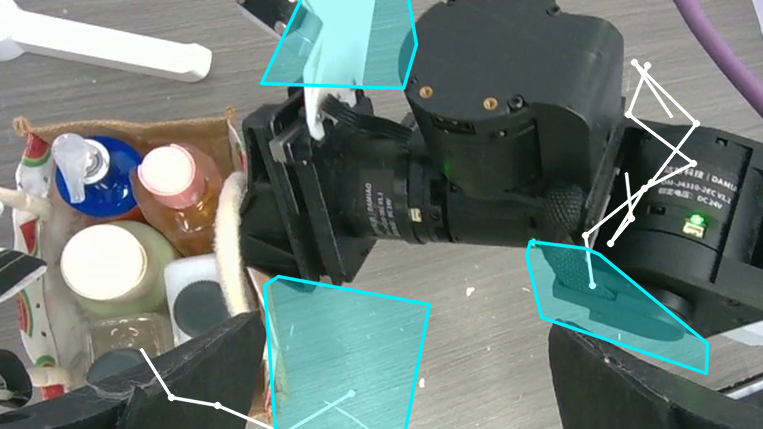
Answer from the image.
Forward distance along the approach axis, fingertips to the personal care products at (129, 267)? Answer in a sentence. The personal care products at (129, 267) are 0.117 meters ahead.
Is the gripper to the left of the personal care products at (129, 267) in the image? Nope
